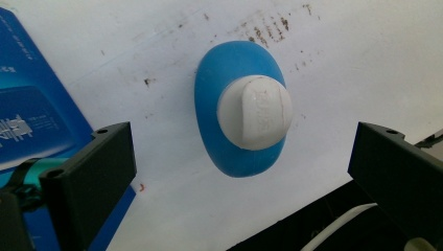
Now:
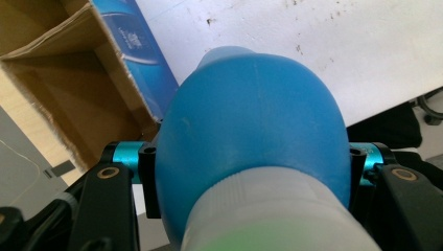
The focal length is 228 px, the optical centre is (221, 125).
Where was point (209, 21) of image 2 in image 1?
[147, 81]
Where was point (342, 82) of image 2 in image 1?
[319, 140]
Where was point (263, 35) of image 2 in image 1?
hidden
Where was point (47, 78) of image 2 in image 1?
out of view
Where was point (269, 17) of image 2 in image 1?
hidden
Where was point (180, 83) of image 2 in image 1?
hidden
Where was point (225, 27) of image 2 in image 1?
[168, 87]
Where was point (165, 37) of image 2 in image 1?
[92, 103]
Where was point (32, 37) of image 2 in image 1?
out of view
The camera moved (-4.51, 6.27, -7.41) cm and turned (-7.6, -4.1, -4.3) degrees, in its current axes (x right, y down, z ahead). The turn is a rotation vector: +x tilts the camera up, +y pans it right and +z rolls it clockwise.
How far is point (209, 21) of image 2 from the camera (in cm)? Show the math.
Match in image 1: (147, 81)
Lens distortion: small
Corrected for the turn = (147, 81) rotated by (7.6, 4.1, 4.3) degrees = (167, 45)
Shift in x = 167 − 209 = -42 px
Pixels from centre = 167 − 221 = -54 px
Depth = (focal length × move right − pixels from centre × move ahead) / shift = (228 × (-4.51) − (-54) × (-7.41)) / (-42) = (-1028.28 − 400.14) / (-42) = -1428.42 / (-42) = 34.0 cm
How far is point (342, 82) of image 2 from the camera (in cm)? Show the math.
Match in image 1: (319, 140)
Lens distortion: small
Corrected for the turn = (319, 140) rotated by (7.6, 4.1, 4.3) degrees = (338, 118)
Shift in y = 118 − 82 = 36 px
Pixels from centre = 118 − 125 = -7 px
Depth = (focal length × move down − pixels from centre × move ahead) / shift = (228 × 6.27 − (-7) × (-7.41)) / 36 = (1429.56 − 51.87) / 36 = 1377.69 / 36 = 38.3 cm
